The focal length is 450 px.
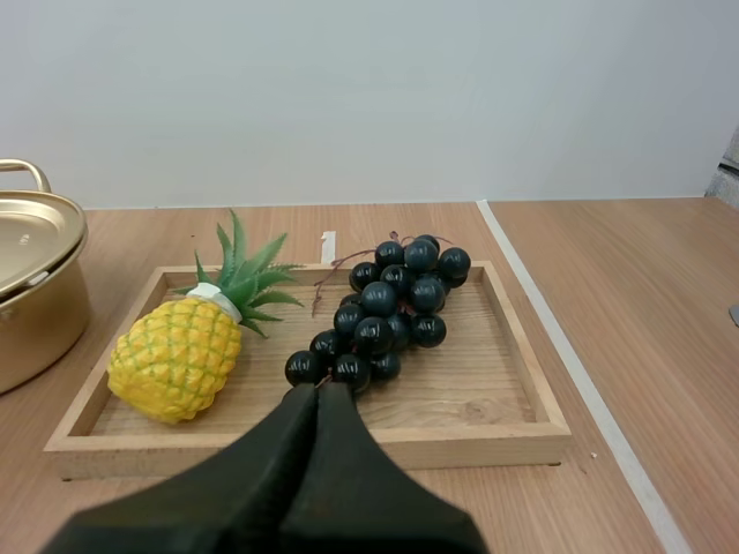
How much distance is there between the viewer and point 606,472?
0.233m

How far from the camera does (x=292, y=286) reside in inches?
13.74

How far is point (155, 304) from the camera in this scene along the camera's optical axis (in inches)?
12.74

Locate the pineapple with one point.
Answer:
(179, 357)

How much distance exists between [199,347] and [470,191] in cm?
34.9

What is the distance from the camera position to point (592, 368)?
0.293 m

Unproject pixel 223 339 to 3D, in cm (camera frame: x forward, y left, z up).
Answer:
(24.2, 8.1, -3.2)

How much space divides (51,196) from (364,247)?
0.808 ft

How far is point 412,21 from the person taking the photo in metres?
0.385

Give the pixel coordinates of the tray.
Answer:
(462,448)

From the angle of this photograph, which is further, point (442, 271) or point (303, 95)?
point (303, 95)

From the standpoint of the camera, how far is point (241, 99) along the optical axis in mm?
415

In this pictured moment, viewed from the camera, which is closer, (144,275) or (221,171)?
(144,275)

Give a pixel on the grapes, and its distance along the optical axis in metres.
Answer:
(383, 313), 0.262 metres

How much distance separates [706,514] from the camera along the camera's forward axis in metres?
0.216

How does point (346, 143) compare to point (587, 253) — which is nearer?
point (587, 253)

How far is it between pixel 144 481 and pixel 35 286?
0.123 meters

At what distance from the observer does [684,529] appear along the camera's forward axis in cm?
21.0

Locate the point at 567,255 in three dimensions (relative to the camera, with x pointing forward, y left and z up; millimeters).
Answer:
(405, -177, 24)

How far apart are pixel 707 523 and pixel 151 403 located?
0.277 metres
